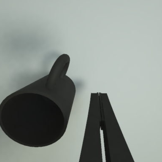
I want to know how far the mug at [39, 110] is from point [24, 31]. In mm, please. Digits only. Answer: 123
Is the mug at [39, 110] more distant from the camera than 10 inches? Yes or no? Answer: No.
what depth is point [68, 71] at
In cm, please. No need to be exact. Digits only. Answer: 17
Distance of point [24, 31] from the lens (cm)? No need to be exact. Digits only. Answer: 15
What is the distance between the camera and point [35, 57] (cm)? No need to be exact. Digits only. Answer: 16
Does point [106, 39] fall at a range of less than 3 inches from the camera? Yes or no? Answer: No.
